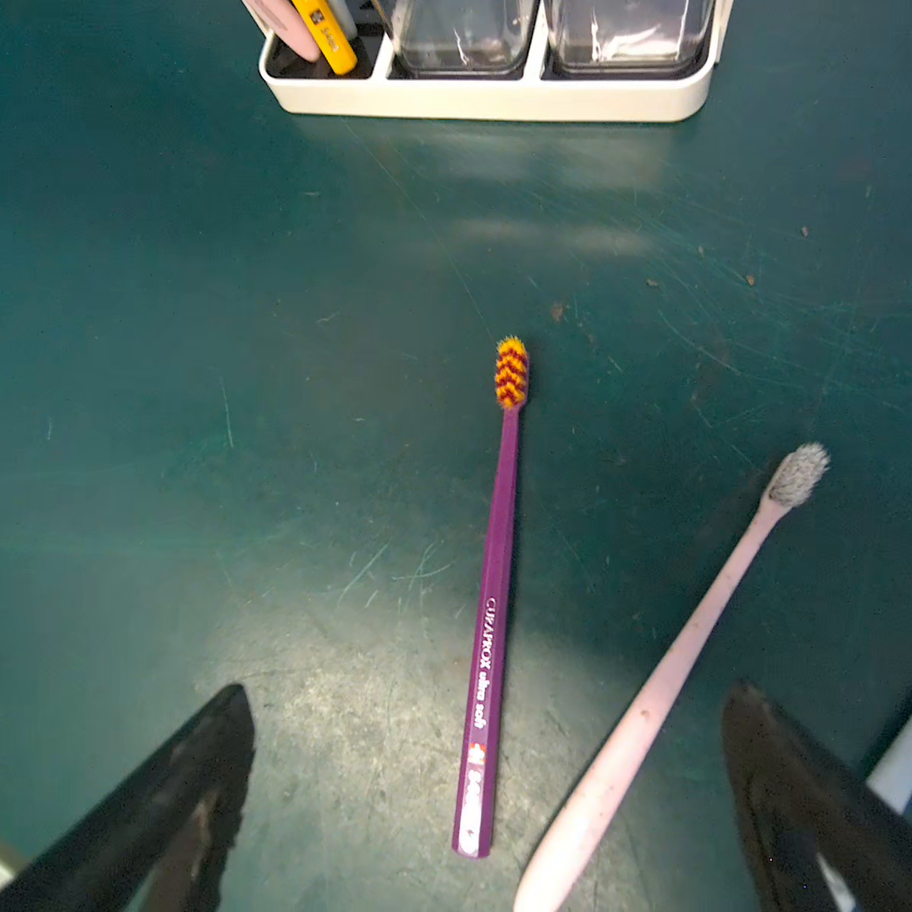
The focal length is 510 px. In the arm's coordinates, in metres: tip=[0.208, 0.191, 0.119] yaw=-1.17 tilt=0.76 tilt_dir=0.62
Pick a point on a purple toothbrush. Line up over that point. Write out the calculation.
Purple toothbrush: pixel (495, 617)
Where the gripper would land: (538, 647)
Offset right in the image ≈ -0.016 m
Offset up in the image ≈ 0.010 m
Image right, in the arm's axes = (cos(yaw), sin(yaw)) = (cos(-1.17), sin(-1.17)) = (0.390, -0.921)
Image up, in the arm's axes = (-sin(yaw), cos(yaw)) = (0.921, 0.390)
Move = offset right × image right + offset up × image up = -0.016 × (0.390, -0.921) + 0.010 × (0.921, 0.390) = (0.003, 0.019) m
Target = tip + move = (0.208, 0.191) + (0.003, 0.019) = (0.211, 0.210) m
Distance to move = √(0.003² + 0.019²) = 0.019 m
Lined up before moving (within 0.02 m)? 0.019 < 0.02, so yes
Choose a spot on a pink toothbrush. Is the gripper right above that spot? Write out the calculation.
Pink toothbrush: pixel (676, 672)
Where the gripper would land: (538, 647)
Offset right in the image ≈ 0.051 m
Offset up in the image ≈ -0.006 m
Image right, in the arm's axes = (cos(yaw), sin(yaw)) = (cos(-1.17), sin(-1.17)) = (0.390, -0.921)
Image up, in the arm's axes = (-sin(yaw), cos(yaw)) = (0.921, 0.390)
Move = offset right × image right + offset up × image up = 0.051 × (0.390, -0.921) + (-0.006) × (0.921, 0.390) = (0.014, -0.049) m
Target = tip + move = (0.208, 0.191) + (0.014, -0.049) = (0.222, 0.142) m
Distance to move = √(0.014² + (-0.049)²) = 0.051 m
Lined up (within 0.02 m)? 0.051 ≥ 0.02, so no
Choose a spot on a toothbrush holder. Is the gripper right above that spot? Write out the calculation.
Toothbrush holder: pixel (488, 103)
Where the gripper would land: (538, 647)
Offset right in the image ≈ -0.018 m
Offset up in the image ≈ 0.235 m
Image right, in the arm's axes = (cos(yaw), sin(yaw)) = (cos(-1.17), sin(-1.17)) = (0.390, -0.921)
Image up, in the arm's axes = (-sin(yaw), cos(yaw)) = (0.921, 0.390)
Move = offset right × image right + offset up × image up = -0.018 × (0.390, -0.921) + 0.235 × (0.921, 0.390) = (0.209, 0.108) m
Target = tip + move = (0.208, 0.191) + (0.209, 0.108) = (0.417, 0.299) m
Distance to move = √(0.209² + 0.108²) = 0.235 m
Lined up (within 0.02 m)? 0.235 ≥ 0.02, so no
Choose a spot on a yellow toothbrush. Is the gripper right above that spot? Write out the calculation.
Yellow toothbrush: pixel (325, 35)
Where the gripper would land: (538, 647)
Offset right in the image ≈ -0.094 m
Offset up in the image ≈ 0.265 m
Image right, in the arm's axes = (cos(yaw), sin(yaw)) = (cos(-1.17), sin(-1.17)) = (0.390, -0.921)
Image up, in the arm's axes = (-sin(yaw), cos(yaw)) = (0.921, 0.390)
Move = offset right × image right + offset up × image up = -0.094 × (0.390, -0.921) + 0.265 × (0.921, 0.390) = (0.207, 0.190) m
Target = tip + move = (0.208, 0.191) + (0.207, 0.190) = (0.415, 0.381) m
Distance to move = √(0.207² + 0.190²) = 0.281 m
Lined up (within 0.02 m)? 0.281 ≥ 0.02, so no
